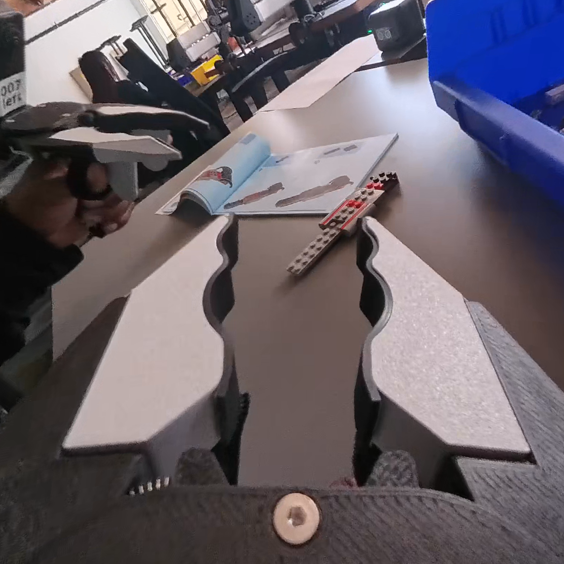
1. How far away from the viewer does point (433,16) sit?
0.275 m
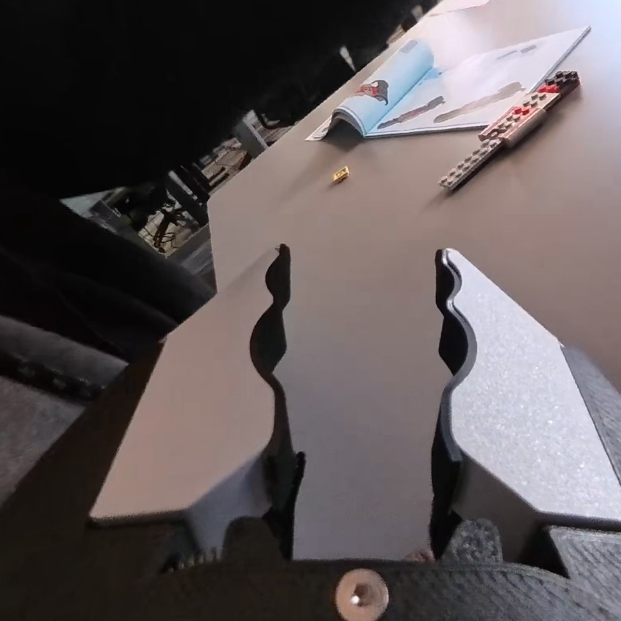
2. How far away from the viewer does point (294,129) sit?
0.727 m
